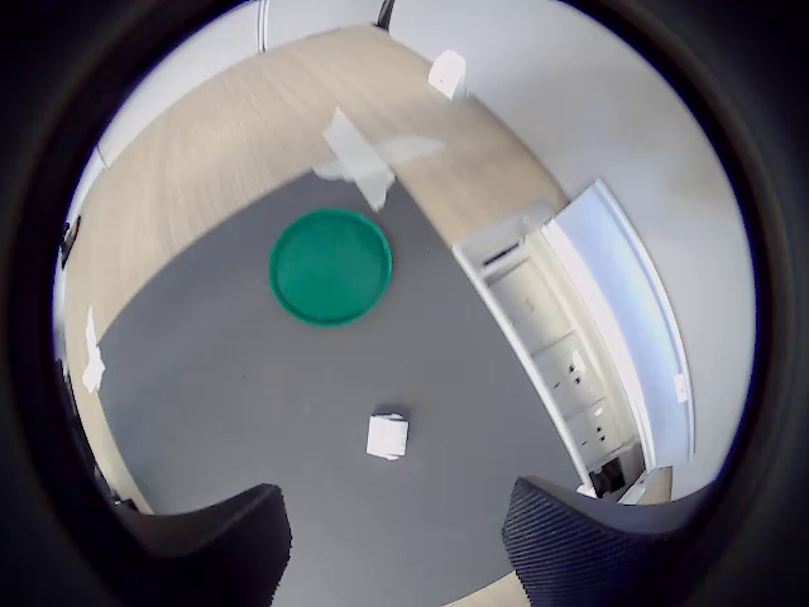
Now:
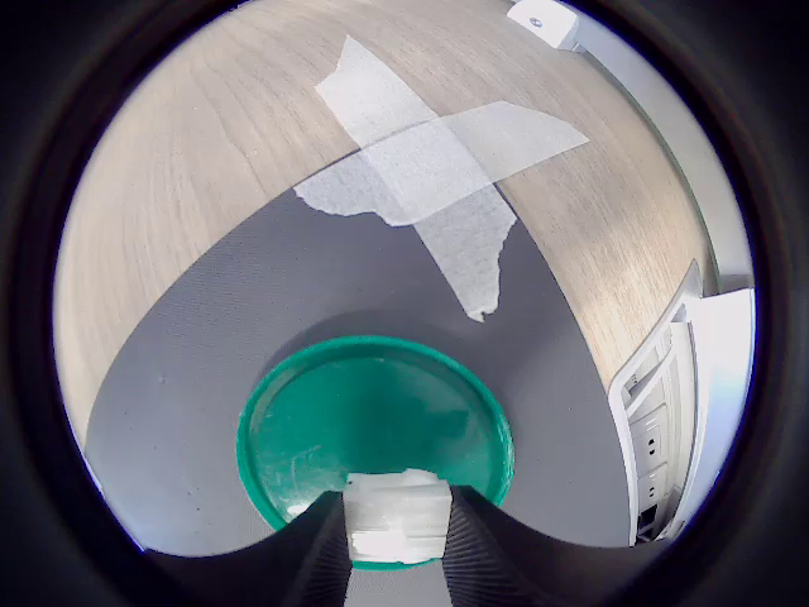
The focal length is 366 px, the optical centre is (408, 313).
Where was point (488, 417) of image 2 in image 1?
[381, 244]
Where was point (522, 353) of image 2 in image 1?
[396, 224]
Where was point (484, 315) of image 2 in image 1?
[379, 209]
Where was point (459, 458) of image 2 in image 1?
[366, 261]
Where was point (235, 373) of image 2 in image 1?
[279, 229]
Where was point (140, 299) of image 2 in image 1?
[232, 206]
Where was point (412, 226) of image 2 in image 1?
[354, 182]
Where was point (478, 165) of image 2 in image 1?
[383, 161]
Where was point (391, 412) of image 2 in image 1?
[339, 239]
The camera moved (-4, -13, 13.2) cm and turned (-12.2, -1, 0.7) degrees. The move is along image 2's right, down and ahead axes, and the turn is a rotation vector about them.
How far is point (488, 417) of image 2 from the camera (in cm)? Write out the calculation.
Same point in image 1: (381, 244)
Lens distortion: too large to triangulate
Depth by eye ≈ 10.0 cm
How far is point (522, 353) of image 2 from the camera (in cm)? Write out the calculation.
Same point in image 1: (396, 224)
Lens distortion: small
Corrected for the turn = (396, 224) rotated by (12.2, 1, -0.7) degrees = (400, 136)
Disparity in y = 136 - 353 = -217 px
Pixels from centre = 136 - 313 = -177 px
Depth = (focal length * move down - pixels from centre * move ahead) / disparity = (366 * (-13) - (-177) * 13.2) / (-217) = (-4758 - (-2336.4)) / (-217) = -2421.6 / (-217) = 11.2 cm
